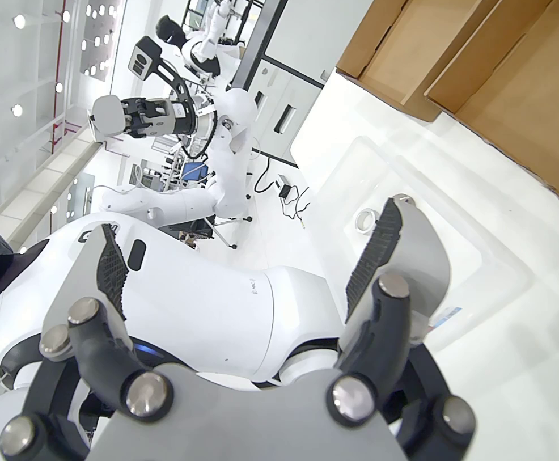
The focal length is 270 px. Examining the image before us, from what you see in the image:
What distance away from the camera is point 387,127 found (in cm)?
54.9

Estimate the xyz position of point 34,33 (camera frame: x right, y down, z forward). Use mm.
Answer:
(-4163, -3345, 3813)

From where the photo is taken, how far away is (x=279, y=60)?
0.95 m

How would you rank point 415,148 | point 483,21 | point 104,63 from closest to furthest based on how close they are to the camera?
point 483,21, point 415,148, point 104,63

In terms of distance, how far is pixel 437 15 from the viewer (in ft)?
1.61

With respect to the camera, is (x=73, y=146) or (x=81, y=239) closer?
(x=81, y=239)

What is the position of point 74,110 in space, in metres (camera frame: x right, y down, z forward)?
(-4.592, -2.655, 5.402)

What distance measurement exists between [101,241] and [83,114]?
24.309 ft

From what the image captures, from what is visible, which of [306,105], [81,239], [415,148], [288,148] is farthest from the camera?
[288,148]

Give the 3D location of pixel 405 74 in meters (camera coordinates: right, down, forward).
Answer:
(0.248, -0.310, 0.535)

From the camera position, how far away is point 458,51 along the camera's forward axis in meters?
0.36

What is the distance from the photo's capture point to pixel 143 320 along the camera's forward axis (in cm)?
39.8

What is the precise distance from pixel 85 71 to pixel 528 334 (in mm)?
7212

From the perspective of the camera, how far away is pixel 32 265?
396mm

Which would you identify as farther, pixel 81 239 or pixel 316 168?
pixel 316 168

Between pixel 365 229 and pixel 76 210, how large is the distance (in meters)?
6.80

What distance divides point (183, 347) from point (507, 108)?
57.8 cm

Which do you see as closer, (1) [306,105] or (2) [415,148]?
(2) [415,148]

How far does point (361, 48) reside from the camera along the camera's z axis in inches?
24.71

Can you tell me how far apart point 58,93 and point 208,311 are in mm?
7021

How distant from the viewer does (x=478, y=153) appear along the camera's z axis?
1.243ft

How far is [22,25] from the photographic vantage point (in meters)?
3.50

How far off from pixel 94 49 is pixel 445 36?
21.940 feet
